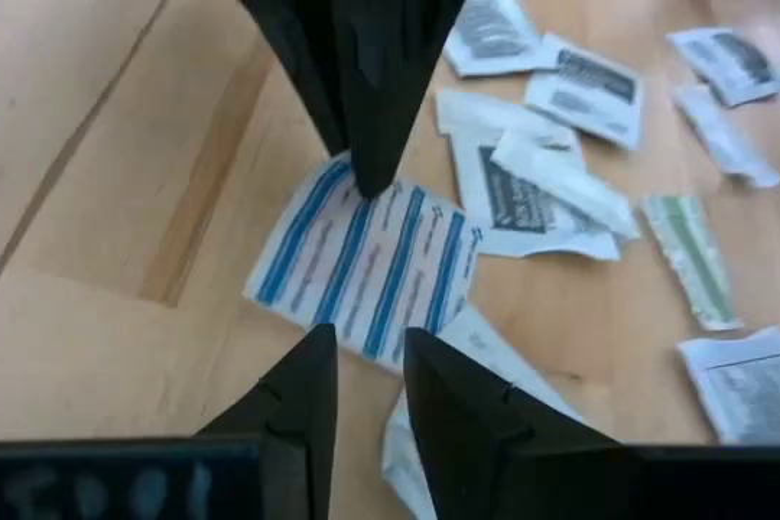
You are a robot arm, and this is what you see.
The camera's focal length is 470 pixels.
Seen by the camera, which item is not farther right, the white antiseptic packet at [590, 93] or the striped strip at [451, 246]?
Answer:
The striped strip
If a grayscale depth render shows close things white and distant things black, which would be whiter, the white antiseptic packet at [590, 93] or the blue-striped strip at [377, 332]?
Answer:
The blue-striped strip
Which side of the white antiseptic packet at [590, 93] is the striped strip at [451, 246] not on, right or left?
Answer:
Right
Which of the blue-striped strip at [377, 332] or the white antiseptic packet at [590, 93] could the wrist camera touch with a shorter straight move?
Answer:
The blue-striped strip
